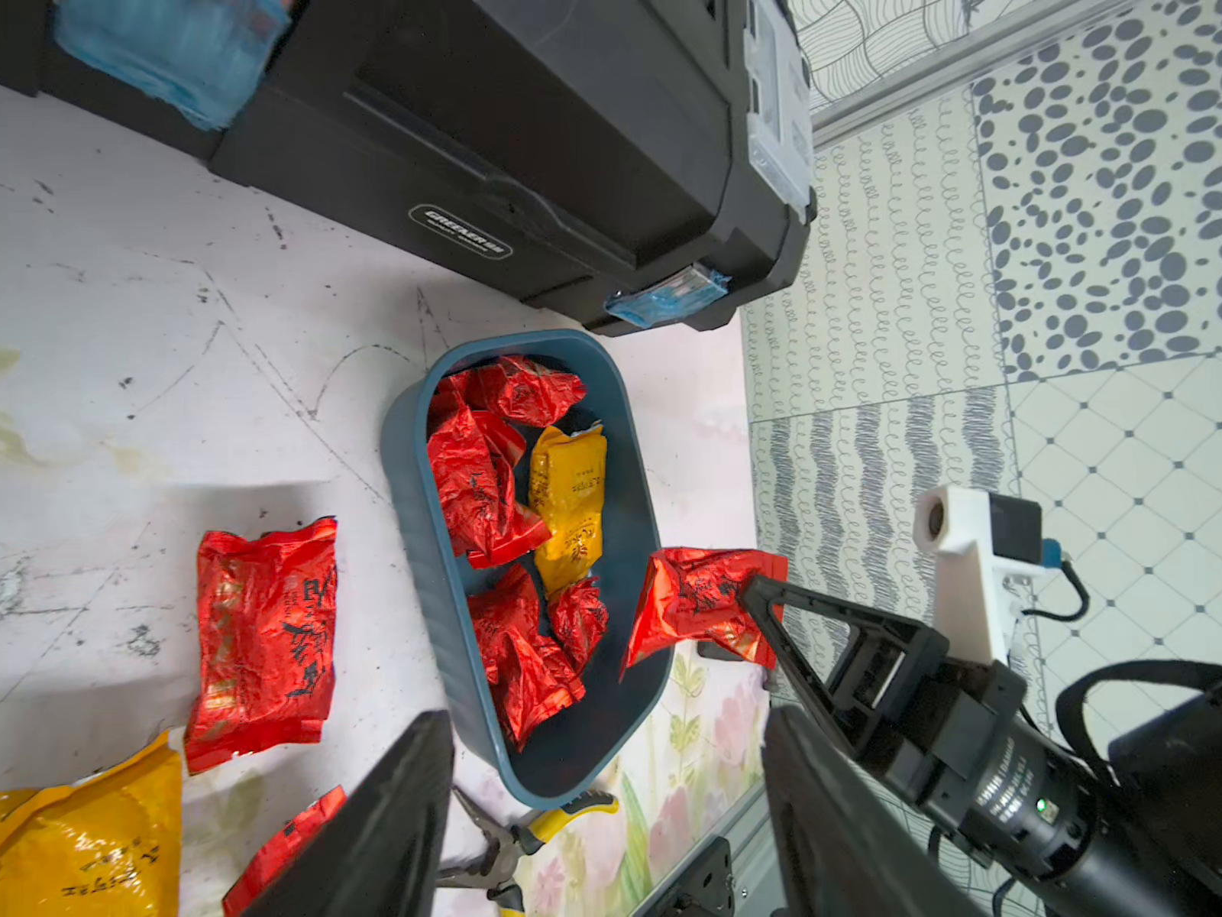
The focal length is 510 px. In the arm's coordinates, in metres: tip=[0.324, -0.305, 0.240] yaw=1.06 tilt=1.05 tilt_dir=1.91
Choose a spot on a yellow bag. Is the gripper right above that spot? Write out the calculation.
Yellow bag: at (76, 851)
Going straight down, the gripper lands at: (265, 651)
Offset right in the image ≈ -0.049 m
Offset up in the image ≈ -0.052 m
Image right, in the arm's axes = (cos(yaw), sin(yaw)) = (cos(1.06), sin(1.06)) = (0.489, 0.872)
Image up, in the arm's axes = (-sin(yaw), cos(yaw)) = (-0.872, 0.489)
Move = offset right · image right + offset up · image up = -0.049 · (0.489, 0.872) + (-0.052) · (-0.872, 0.489) = (0.021, -0.068) m
Target = tip + move = (0.324, -0.305) + (0.021, -0.068) = (0.345, -0.373) m
Length of the move = √(0.021² + (-0.068)²) = 0.071 m
Lined up (within 0.02 m)? 0.071 ≥ 0.02, so no
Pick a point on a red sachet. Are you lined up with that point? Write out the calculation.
Red sachet: at (269, 581)
Going straight down, the gripper lands at: (265, 651)
Offset right in the image ≈ -0.002 m
Offset up in the image ≈ 0.028 m
Image right, in the arm's axes = (cos(yaw), sin(yaw)) = (cos(1.06), sin(1.06)) = (0.489, 0.872)
Image up, in the arm's axes = (-sin(yaw), cos(yaw)) = (-0.872, 0.489)
Move = offset right · image right + offset up · image up = -0.002 · (0.489, 0.872) + 0.028 · (-0.872, 0.489) = (-0.025, 0.012) m
Target = tip + move = (0.324, -0.305) + (-0.025, 0.012) = (0.299, -0.293) m
Length of the move = √((-0.025)² + 0.012²) = 0.028 m
Lined up (within 0.02 m)? 0.028 ≥ 0.02, so no
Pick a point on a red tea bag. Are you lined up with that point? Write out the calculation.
Red tea bag: at (575, 609)
Going straight down, the gripper lands at: (265, 651)
Offset right in the image ≈ 0.165 m
Offset up in the image ≈ 0.011 m
Image right, in the arm's axes = (cos(yaw), sin(yaw)) = (cos(1.06), sin(1.06)) = (0.489, 0.872)
Image up, in the arm's axes = (-sin(yaw), cos(yaw)) = (-0.872, 0.489)
Move = offset right · image right + offset up · image up = 0.165 · (0.489, 0.872) + 0.011 · (-0.872, 0.489) = (0.071, 0.149) m
Target = tip + move = (0.324, -0.305) + (0.071, 0.149) = (0.395, -0.156) m
Length of the move = √(0.071² + 0.149²) = 0.165 m
Lined up (within 0.02 m)? 0.165 ≥ 0.02, so no
